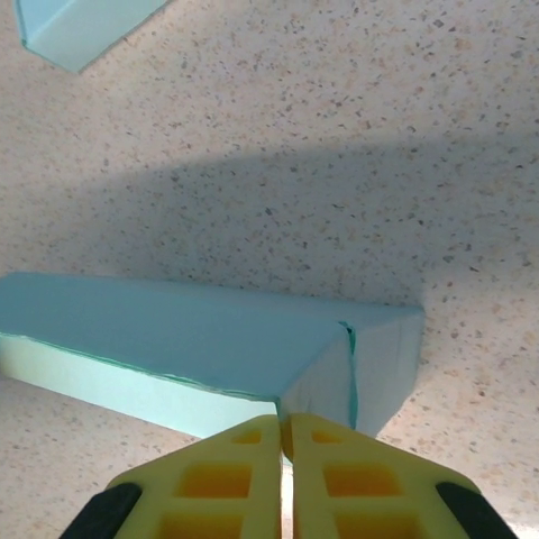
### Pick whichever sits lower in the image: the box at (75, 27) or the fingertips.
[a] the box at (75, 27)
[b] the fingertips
b

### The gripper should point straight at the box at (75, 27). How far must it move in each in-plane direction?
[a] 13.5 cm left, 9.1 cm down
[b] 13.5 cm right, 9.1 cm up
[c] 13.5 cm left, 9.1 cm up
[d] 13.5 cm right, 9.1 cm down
c

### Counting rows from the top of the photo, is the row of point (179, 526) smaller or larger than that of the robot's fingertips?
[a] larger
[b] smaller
a

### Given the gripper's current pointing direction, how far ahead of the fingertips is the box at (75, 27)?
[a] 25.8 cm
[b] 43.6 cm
a

